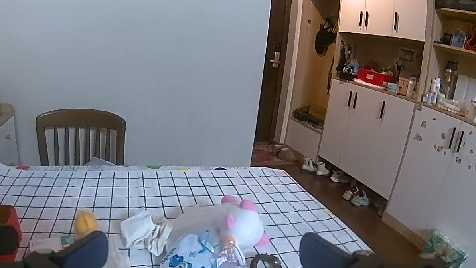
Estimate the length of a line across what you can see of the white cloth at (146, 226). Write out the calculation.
Physical span: about 6.3 cm
Opposite edges: (137, 248), (151, 215)
Span in pixels = sqrt((151 - 137)^2 + (248 - 215)^2) = 36 px
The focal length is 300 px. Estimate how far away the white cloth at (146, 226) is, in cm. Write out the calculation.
Depth = focal length * physical span / span in pixels = 300 * 6.3 / 36 = 52.5 cm
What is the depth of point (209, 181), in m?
0.785
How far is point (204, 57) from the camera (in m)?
1.419
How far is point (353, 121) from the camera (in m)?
2.384
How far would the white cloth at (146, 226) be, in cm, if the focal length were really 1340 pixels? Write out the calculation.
Depth = focal length * physical span / span in pixels = 1340 * 6.3 / 36 = 234.5 cm
